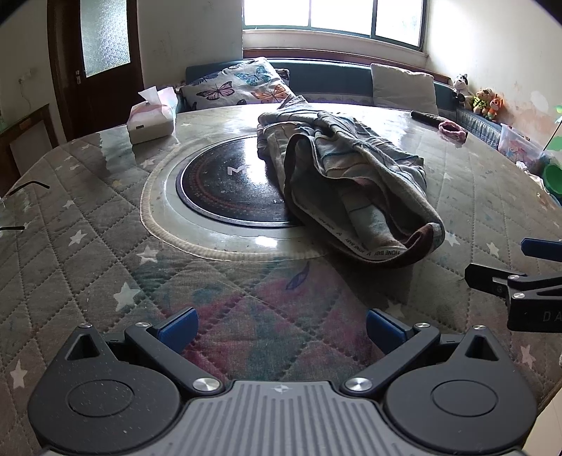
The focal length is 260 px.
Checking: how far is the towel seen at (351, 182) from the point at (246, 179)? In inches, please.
about 5.3 inches

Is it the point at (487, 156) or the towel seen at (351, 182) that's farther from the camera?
the point at (487, 156)

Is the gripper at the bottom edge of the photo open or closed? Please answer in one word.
Open

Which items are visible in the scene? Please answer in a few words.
Table, cloth, tissue box, cushions, plush toys, door, window

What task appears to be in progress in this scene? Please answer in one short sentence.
The gripper appears to be about to handle the crumpled cloth on the table.

